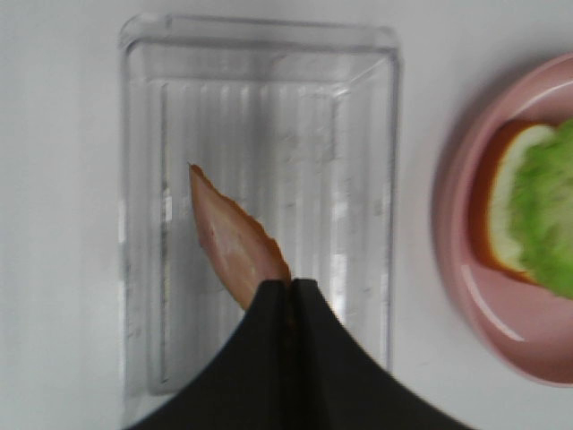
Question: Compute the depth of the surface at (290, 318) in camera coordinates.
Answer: 105 mm

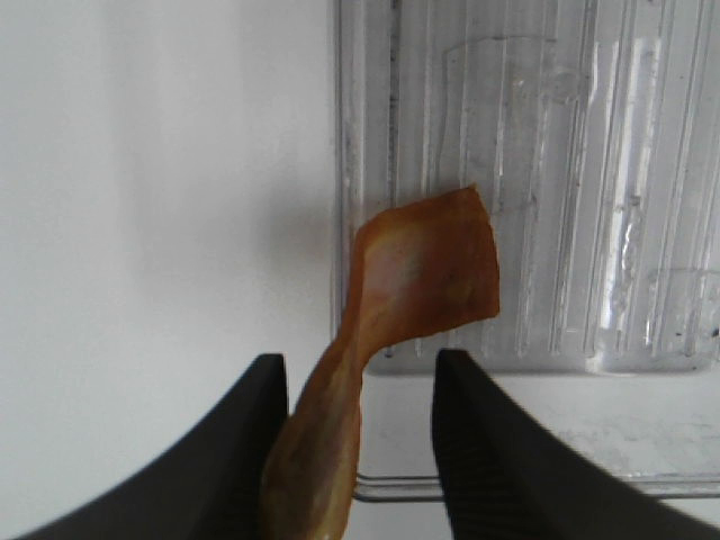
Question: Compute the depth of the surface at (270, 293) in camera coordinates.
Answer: 176 mm

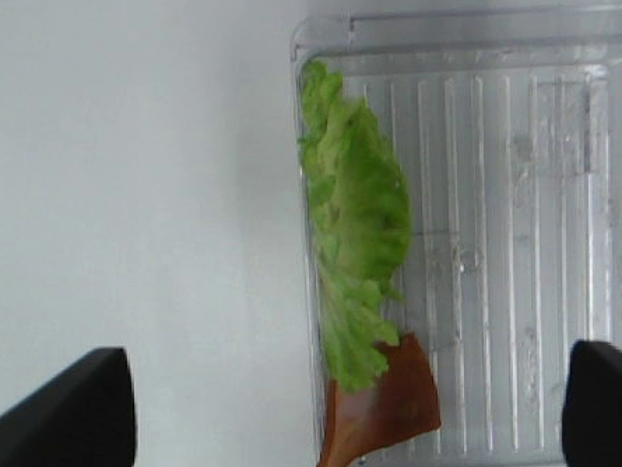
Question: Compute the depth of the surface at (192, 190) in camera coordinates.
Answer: 280 mm

